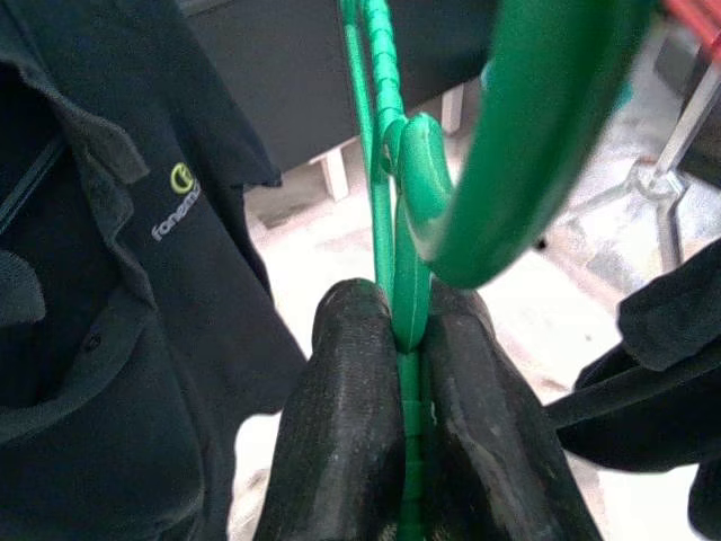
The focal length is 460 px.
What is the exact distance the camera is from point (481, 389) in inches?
2.44

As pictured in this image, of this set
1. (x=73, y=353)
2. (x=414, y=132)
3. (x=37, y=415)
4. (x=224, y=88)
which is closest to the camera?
(x=414, y=132)

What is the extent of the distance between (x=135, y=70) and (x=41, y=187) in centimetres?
10.4

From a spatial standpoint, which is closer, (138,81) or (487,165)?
(487,165)

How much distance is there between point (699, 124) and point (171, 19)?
651 mm

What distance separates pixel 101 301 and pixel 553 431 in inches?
10.69

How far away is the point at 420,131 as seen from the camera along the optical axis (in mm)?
75

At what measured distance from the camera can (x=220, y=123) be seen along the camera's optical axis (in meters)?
0.38

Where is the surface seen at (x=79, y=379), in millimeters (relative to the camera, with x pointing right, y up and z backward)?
(-157, -59, -241)

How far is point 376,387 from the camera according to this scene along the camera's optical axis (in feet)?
0.21

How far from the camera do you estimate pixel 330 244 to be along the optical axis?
1049 millimetres

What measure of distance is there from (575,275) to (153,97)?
2.828 ft

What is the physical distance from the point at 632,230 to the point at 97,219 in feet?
3.40

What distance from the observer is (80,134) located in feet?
0.71

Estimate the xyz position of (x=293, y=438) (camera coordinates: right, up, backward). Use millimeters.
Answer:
(-11, -22, -60)

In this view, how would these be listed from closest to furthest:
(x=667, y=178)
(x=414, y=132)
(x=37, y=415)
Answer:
(x=414, y=132) → (x=37, y=415) → (x=667, y=178)

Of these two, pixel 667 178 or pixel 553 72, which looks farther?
pixel 667 178

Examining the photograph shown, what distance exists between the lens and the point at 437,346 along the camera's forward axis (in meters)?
0.07

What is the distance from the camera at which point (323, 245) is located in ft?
3.44

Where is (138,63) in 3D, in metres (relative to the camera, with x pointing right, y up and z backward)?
(-0.144, 0.125, -0.276)

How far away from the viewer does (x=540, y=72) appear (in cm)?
5.2

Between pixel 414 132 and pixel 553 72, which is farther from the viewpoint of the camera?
pixel 414 132

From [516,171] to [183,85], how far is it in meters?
0.33
